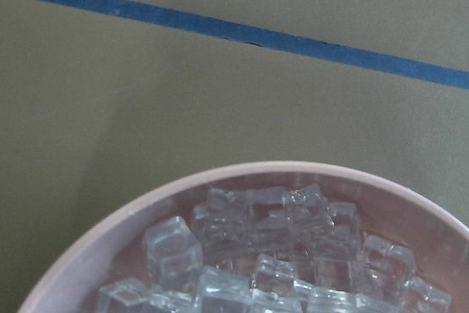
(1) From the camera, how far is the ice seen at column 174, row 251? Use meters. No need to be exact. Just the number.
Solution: 0.19
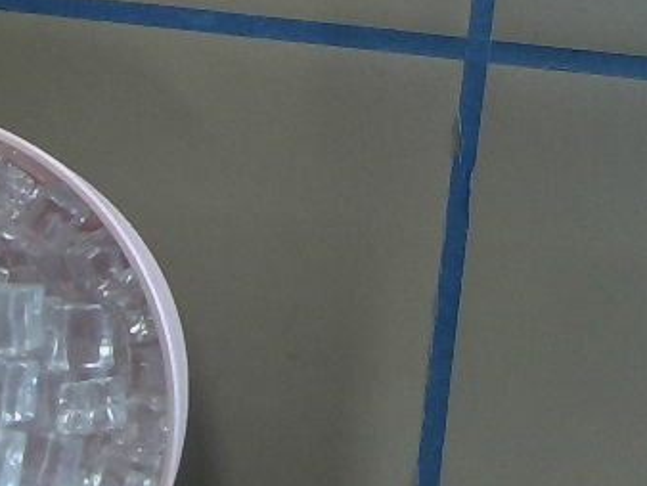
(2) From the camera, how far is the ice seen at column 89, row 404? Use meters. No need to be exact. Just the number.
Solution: 0.33
